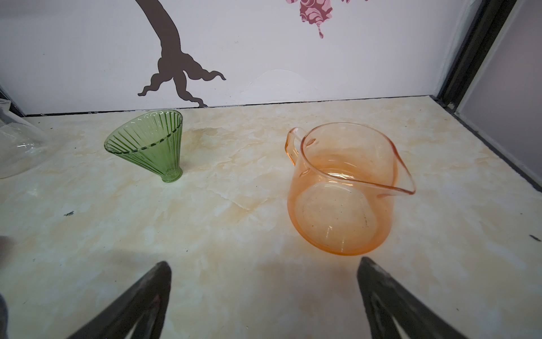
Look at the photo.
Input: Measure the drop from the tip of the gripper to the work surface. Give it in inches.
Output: 3.6 inches.
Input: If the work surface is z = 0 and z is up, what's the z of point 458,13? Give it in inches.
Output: 4.6 inches.
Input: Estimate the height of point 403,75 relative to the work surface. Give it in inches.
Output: 0.9 inches.
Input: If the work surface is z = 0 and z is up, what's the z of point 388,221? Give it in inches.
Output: 0.0 inches.
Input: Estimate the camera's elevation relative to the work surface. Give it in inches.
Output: 7.5 inches.
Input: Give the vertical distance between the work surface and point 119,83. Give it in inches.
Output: 2.1 inches.
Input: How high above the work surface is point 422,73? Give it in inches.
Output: 1.0 inches.
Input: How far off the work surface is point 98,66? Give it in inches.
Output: 3.8 inches.
